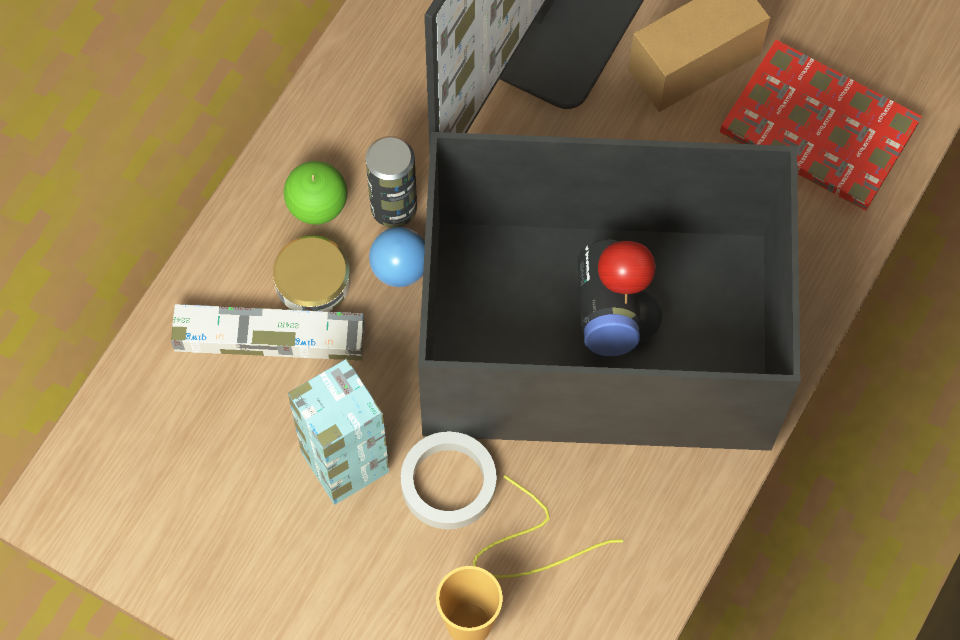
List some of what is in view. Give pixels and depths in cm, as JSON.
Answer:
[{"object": "box", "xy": [695, 47], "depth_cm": 243.7}]

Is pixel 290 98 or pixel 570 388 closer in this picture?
pixel 570 388

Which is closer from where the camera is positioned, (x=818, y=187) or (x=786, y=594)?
(x=818, y=187)

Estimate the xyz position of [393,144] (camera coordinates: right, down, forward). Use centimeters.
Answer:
(-9.3, -19.0, 234.1)

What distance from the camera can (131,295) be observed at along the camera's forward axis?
331.3 cm

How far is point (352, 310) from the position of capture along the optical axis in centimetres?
241.4

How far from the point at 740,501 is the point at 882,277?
1082 mm

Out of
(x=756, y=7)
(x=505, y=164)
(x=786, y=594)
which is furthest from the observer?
(x=786, y=594)

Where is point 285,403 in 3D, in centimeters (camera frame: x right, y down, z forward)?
(-21.3, 9.1, 237.4)

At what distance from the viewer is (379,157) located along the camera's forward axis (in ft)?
7.662

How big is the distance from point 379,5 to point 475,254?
34.0 centimetres

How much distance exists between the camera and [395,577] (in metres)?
2.303

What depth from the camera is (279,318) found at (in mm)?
2374

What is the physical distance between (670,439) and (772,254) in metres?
0.232

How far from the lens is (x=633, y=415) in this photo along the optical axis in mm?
2267

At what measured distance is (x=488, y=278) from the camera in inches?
95.52

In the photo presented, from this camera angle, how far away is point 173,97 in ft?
11.278

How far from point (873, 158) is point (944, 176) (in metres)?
0.969
